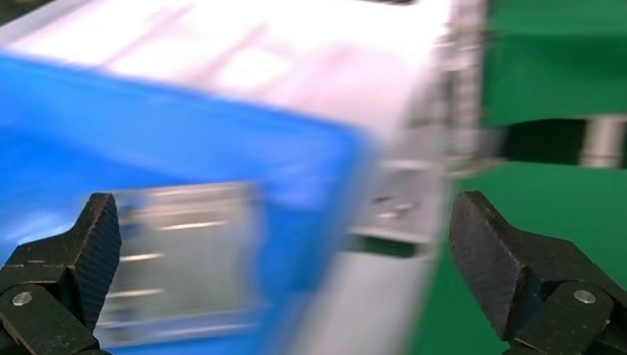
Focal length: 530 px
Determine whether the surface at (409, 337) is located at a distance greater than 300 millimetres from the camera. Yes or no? Yes
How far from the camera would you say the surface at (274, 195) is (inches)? 14.3 inches
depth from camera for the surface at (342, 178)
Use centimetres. 29.8 centimetres
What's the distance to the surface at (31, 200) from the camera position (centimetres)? 37.9 centimetres
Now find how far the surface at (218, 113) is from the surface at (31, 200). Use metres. 0.166 metres
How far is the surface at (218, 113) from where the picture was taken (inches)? 13.8 inches
